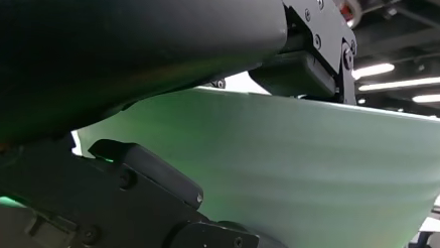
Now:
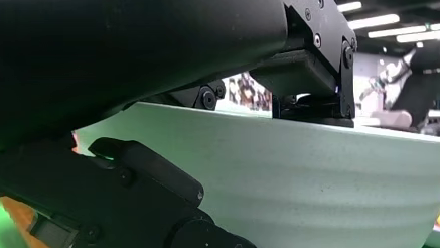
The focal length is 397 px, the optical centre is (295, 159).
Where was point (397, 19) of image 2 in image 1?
out of view
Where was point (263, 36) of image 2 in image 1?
on the gripper
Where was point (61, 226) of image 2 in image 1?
on the gripper
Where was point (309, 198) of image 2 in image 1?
moved
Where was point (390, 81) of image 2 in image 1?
out of view
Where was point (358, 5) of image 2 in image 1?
out of view
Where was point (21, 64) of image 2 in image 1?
on the gripper
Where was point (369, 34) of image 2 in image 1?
out of view
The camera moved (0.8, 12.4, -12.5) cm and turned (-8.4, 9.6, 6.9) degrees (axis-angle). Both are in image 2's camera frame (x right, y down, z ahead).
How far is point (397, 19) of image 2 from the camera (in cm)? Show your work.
Match in image 1: out of view, so can't triangulate
Depth by eye ≈ 603.3 cm
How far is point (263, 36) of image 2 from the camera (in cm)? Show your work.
Match in image 1: it moves with the camera, so can't triangulate
Depth by eye ≈ 6.9 cm
